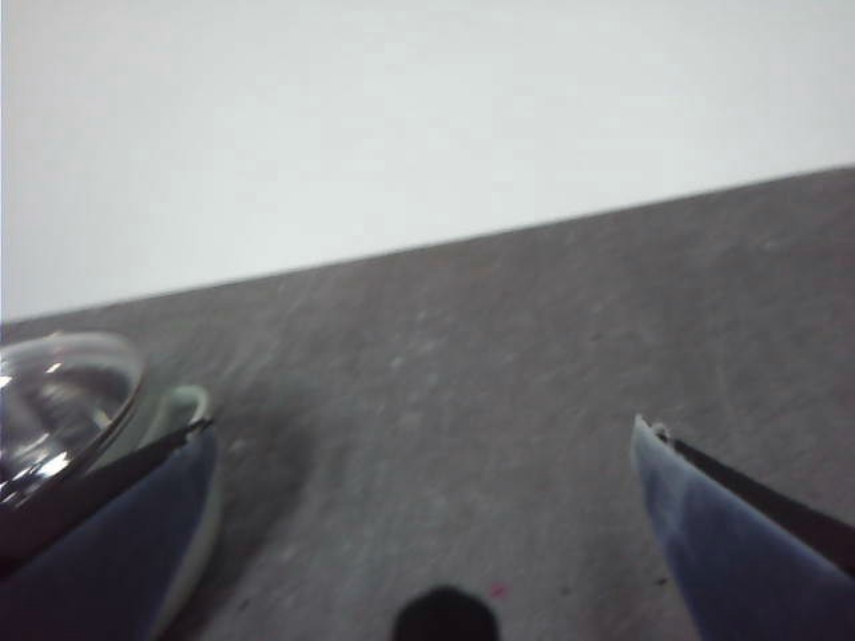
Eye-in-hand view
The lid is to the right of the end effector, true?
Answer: no
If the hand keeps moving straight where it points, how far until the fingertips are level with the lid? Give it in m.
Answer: 0.261 m
